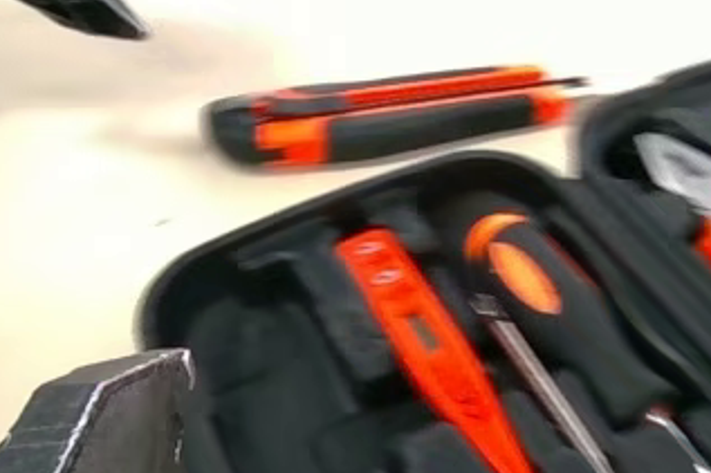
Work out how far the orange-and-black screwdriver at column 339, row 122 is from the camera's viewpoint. 334 millimeters
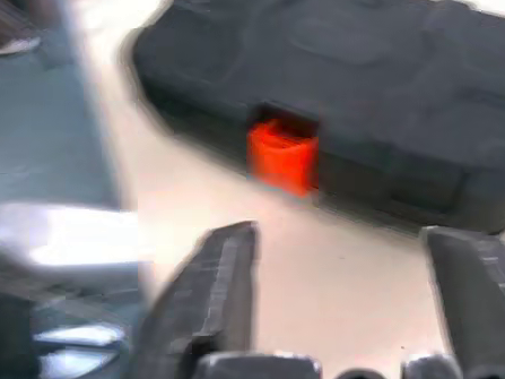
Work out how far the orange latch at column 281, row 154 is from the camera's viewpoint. 210 millimeters
